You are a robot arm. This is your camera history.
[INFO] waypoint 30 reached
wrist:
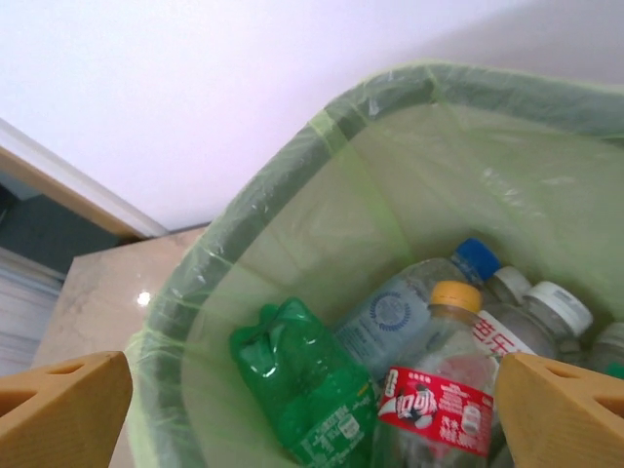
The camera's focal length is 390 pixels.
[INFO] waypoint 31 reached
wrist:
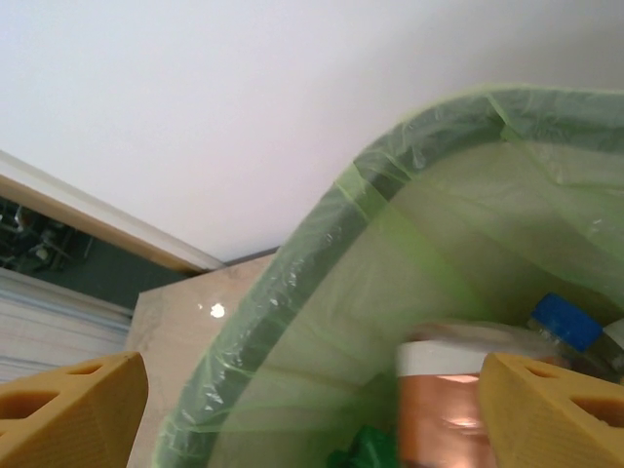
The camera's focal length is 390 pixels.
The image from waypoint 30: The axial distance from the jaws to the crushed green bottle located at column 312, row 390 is 9.8 cm.
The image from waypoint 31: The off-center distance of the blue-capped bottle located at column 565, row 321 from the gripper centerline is 14.1 cm right.
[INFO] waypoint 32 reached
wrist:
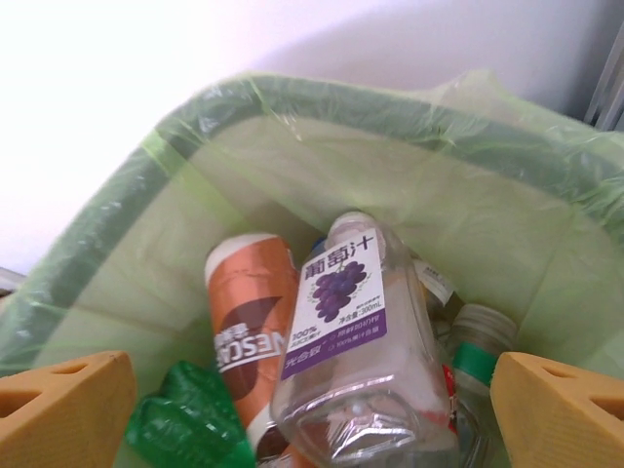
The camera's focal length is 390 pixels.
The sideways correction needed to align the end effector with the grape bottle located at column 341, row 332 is 1.2 cm right.
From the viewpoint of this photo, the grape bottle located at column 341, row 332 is 16.6 cm away.
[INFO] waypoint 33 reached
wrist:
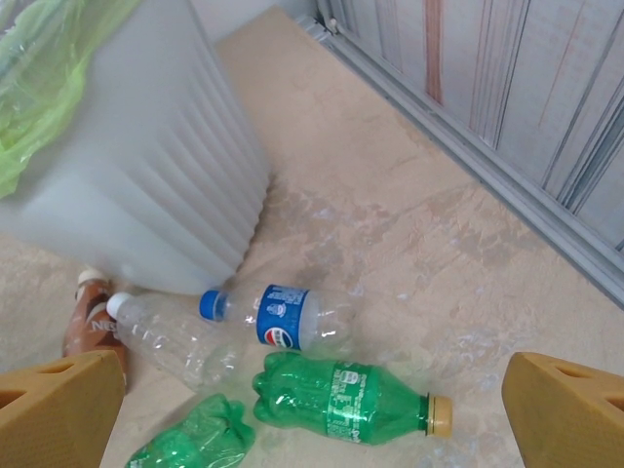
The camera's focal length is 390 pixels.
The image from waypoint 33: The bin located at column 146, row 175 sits 26.6 cm from the camera.
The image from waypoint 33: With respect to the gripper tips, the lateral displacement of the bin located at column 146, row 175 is 11.6 cm left.
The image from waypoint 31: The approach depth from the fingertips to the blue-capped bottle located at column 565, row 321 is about 10.1 cm.
